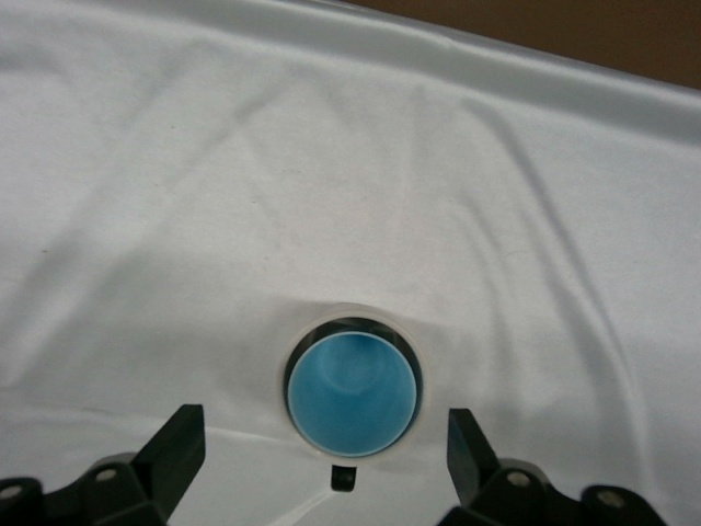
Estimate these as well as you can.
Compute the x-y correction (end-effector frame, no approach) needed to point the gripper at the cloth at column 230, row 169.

It needs 8.8 cm left and 12.5 cm up.

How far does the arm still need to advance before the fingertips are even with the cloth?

The cloth is 18.3 cm ahead.

